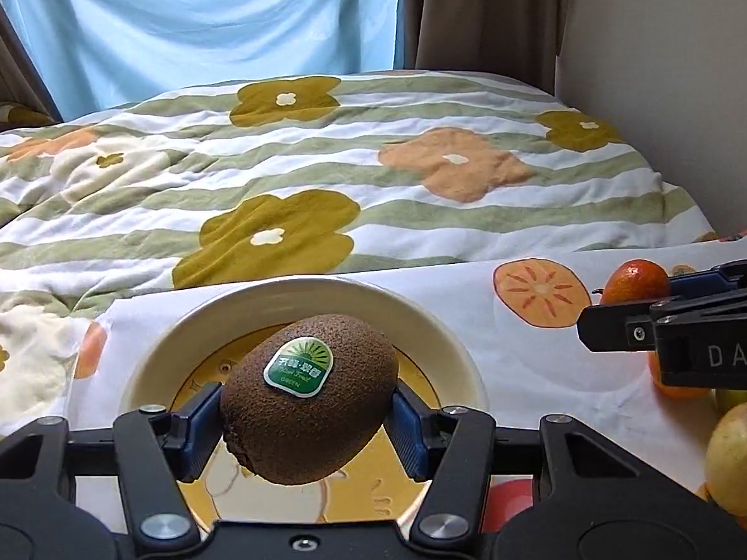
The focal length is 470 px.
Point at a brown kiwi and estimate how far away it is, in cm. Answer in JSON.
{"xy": [293, 440], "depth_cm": 12.0}
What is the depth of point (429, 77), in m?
1.109
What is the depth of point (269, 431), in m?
0.121
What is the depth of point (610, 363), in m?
0.274
